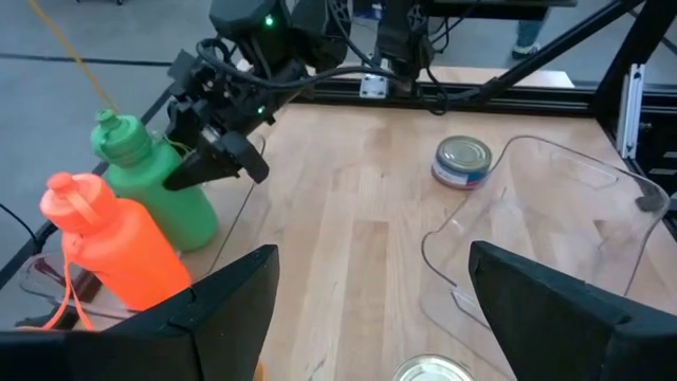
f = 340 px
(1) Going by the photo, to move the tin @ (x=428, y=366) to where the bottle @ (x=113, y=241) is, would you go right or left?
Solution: left
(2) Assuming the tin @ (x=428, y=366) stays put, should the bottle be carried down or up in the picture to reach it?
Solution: down
